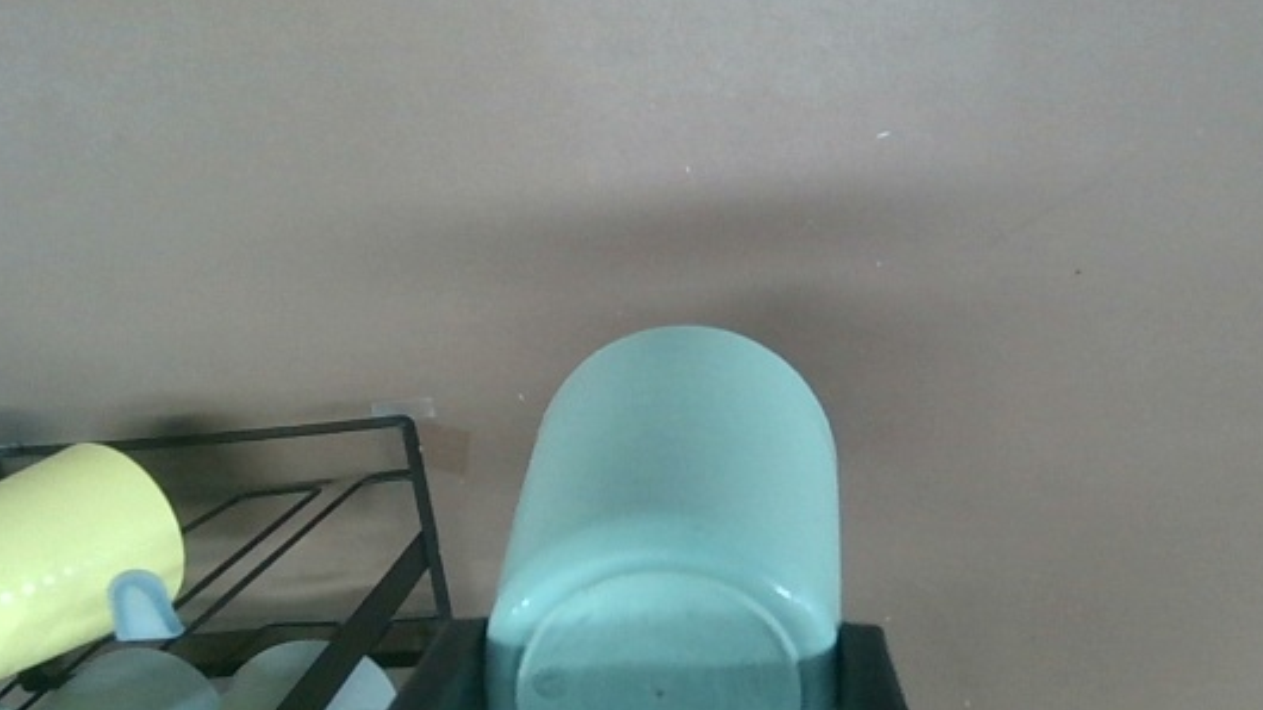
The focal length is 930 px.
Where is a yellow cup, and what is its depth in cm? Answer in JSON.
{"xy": [53, 532], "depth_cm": 33.7}
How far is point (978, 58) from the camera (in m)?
0.40
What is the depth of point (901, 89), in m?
0.41
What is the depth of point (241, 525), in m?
0.46
